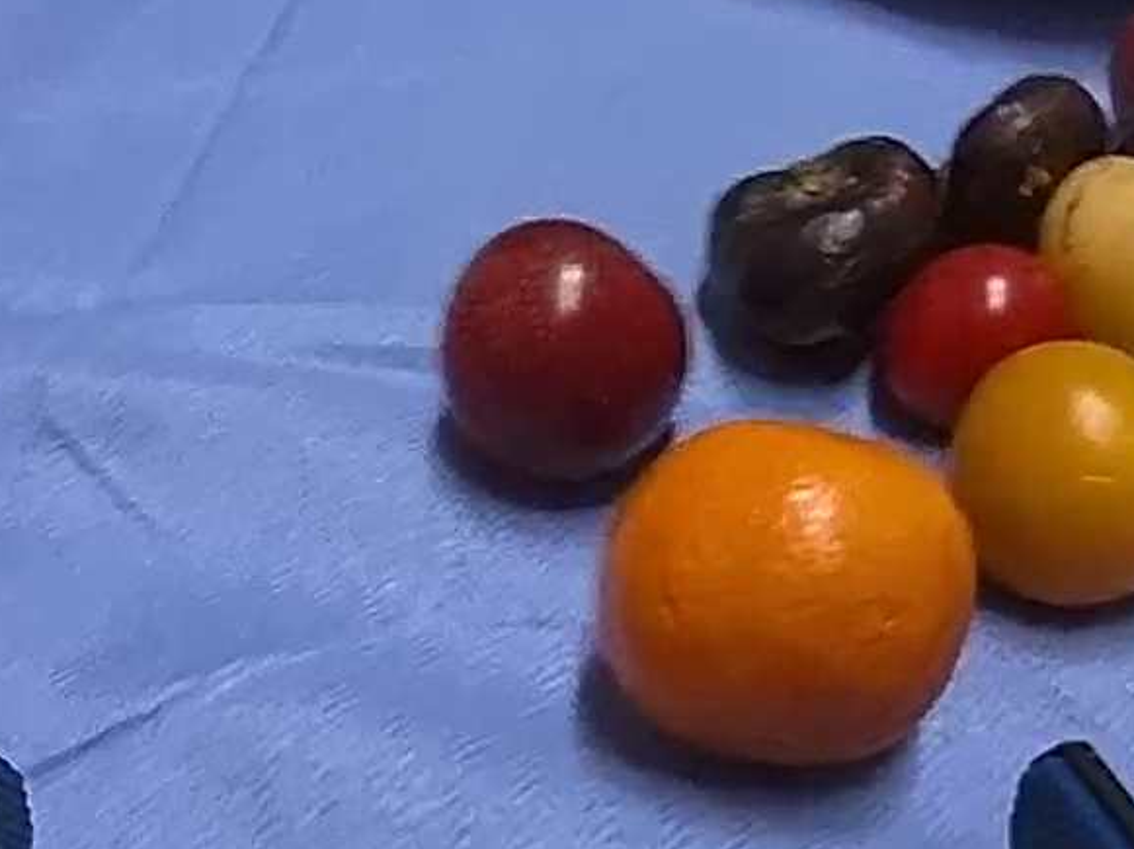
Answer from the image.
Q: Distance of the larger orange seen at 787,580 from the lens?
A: Its depth is about 12.6 centimeters.
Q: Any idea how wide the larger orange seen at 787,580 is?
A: I'd say 4.3 centimeters.
